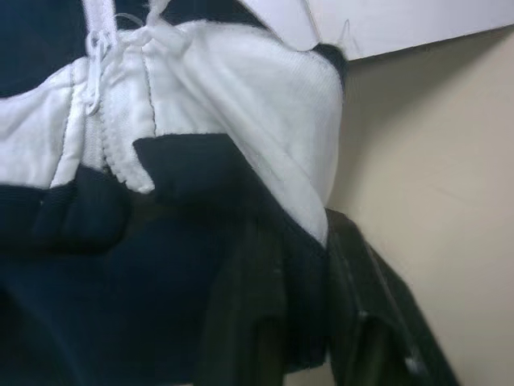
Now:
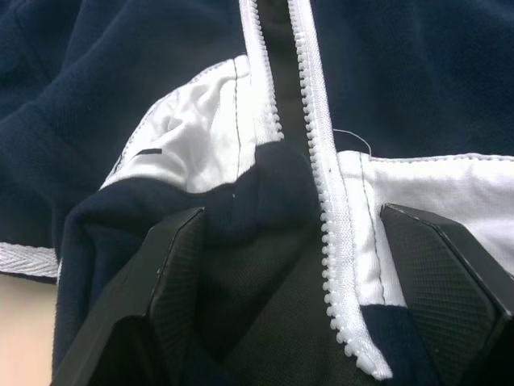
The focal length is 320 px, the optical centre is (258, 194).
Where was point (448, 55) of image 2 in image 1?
out of view
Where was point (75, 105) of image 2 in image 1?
out of view
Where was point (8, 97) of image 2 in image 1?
out of view
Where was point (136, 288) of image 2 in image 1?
on the gripper
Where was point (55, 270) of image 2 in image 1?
out of view
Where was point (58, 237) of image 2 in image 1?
out of view
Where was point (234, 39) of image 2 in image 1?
out of view
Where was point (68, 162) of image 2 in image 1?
out of view
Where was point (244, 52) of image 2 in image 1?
out of view
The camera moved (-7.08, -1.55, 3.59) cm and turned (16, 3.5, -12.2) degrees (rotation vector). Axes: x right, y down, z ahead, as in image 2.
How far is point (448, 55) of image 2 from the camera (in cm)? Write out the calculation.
Match in image 1: out of view, so can't triangulate
Estimated depth ≈ 11.0 cm
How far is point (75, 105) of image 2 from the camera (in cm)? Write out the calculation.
Match in image 1: out of view, so can't triangulate
Estimated depth ≈ 11.1 cm
